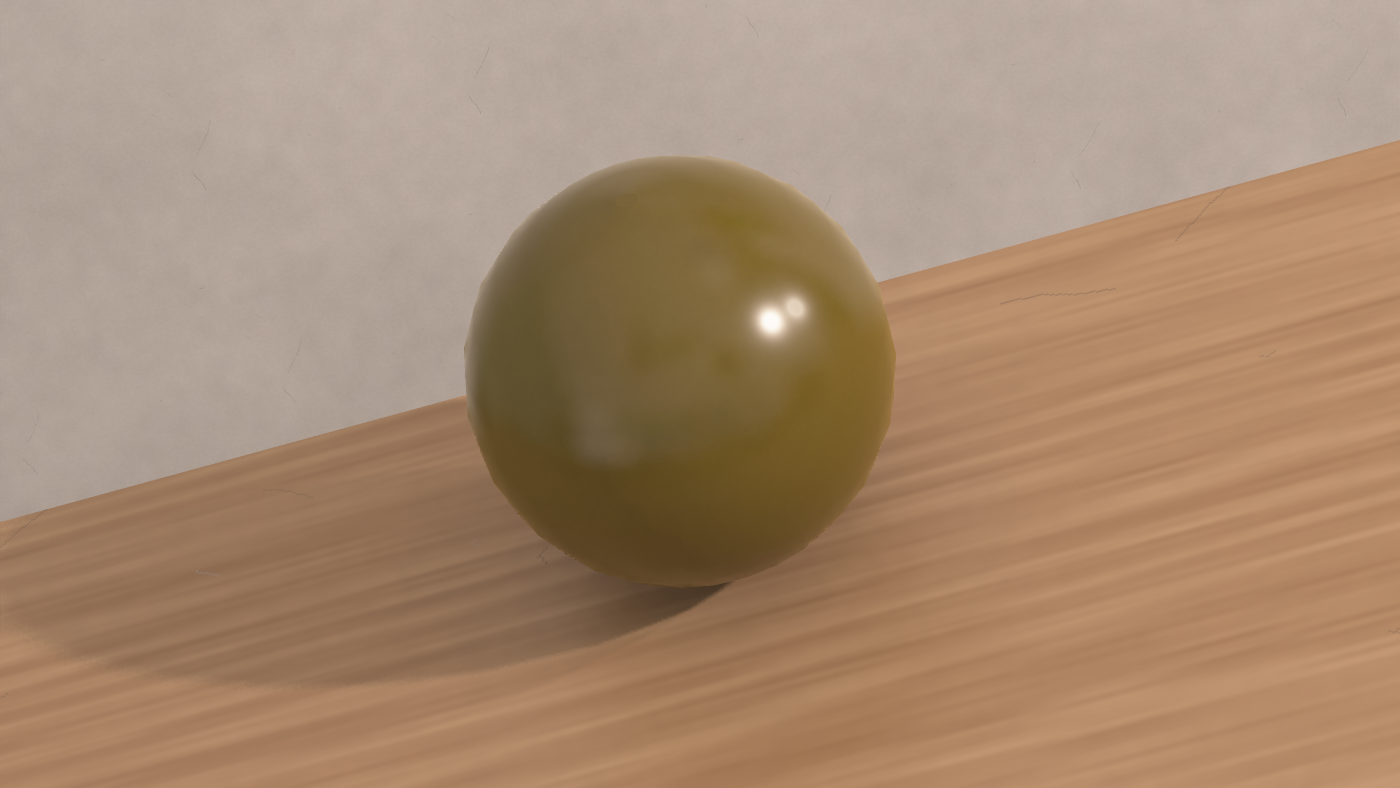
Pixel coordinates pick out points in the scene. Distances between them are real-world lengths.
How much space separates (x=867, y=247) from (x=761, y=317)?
15.68 inches

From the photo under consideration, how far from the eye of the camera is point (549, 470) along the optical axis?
0.374m

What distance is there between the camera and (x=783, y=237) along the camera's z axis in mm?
374

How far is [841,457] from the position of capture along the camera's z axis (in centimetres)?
37.7

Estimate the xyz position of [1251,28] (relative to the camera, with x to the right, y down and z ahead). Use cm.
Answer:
(13.6, -9.0, 73.9)

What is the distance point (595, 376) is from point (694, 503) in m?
0.020

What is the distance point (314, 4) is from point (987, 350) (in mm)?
314

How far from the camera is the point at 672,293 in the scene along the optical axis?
36.7 centimetres

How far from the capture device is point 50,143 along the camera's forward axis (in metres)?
0.712

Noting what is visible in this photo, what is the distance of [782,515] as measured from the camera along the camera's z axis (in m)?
0.376

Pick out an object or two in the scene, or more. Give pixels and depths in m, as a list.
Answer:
- ball (679,371): 0.365 m

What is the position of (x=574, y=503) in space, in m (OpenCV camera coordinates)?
(-0.016, 0.014, 0.375)

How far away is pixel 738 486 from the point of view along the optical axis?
1.215 feet

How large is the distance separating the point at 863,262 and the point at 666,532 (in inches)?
1.77

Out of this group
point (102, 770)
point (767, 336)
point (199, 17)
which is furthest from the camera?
point (199, 17)

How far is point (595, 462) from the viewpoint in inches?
14.55

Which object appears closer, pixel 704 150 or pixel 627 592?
pixel 627 592

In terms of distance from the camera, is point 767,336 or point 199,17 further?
point 199,17
